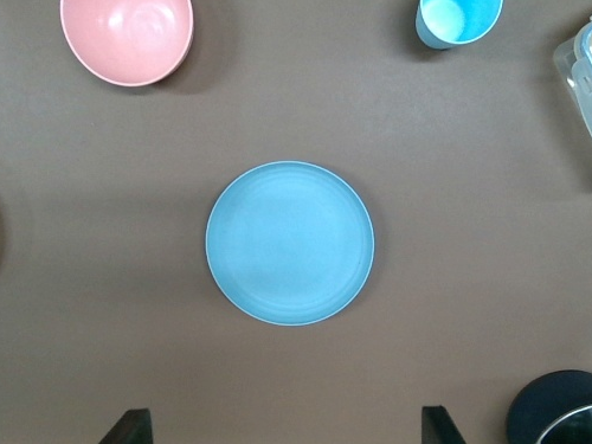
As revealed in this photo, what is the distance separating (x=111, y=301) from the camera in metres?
0.60

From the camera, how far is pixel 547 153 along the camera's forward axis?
1.743 ft

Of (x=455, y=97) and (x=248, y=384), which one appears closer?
(x=455, y=97)

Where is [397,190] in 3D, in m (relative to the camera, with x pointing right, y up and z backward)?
(0.123, 0.038, -0.553)

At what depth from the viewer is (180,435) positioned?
24.36 inches

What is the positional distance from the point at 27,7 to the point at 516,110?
576 millimetres

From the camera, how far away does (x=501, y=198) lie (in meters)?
0.54

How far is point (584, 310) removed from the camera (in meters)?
0.56

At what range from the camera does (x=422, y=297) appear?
0.57 meters

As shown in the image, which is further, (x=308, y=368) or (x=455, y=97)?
(x=308, y=368)

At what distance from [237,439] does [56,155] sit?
43.5 cm

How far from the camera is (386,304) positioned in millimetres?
575

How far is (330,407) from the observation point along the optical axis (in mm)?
599

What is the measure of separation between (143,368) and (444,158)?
0.47m

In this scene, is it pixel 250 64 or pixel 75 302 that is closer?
pixel 250 64

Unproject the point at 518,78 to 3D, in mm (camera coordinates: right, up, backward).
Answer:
(256, 165, -521)

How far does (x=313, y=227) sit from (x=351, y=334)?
0.15m

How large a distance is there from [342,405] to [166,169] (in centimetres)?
37.9

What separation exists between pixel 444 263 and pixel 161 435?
444 mm

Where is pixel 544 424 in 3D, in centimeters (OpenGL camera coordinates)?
(29.3, -23.9, -51.2)

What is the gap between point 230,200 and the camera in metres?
0.56
